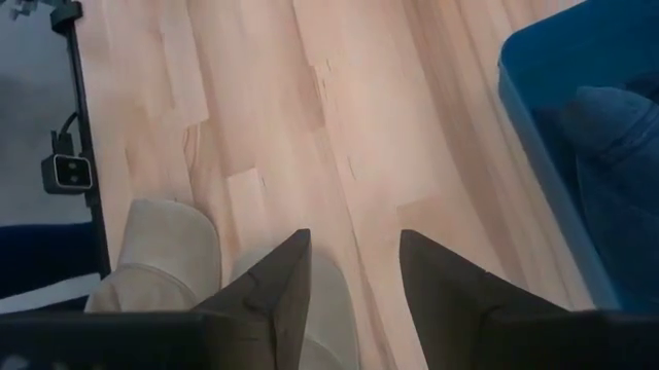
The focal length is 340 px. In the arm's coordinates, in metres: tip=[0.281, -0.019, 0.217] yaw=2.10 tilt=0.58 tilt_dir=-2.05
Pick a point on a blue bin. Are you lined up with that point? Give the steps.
Blue bin: pixel (591, 46)
Spot straight below the gripper: (415, 232)
Gap right in the image ≈ 0.154 m
Gap up in the image ≈ 0.162 m
Image right, in the arm's axes = (cos(yaw), sin(yaw)) = (cos(2.10), sin(2.10)) = (-0.505, 0.863)
Image up, in the arm's axes = (-sin(yaw), cos(yaw)) = (-0.863, -0.505)
Move = gap right * image right + gap up * image up = 0.154 * (-0.505, 0.863) + 0.162 * (-0.863, -0.505) = (-0.218, 0.051) m
New position = tip + move = (0.281, -0.019) + (-0.218, 0.051) = (0.063, 0.032) m
Distance to move = sqrt((-0.218)^2 + 0.051^2) = 0.224 m
Lined up (within 0.02 m)? 0.224 >= 0.02, so no
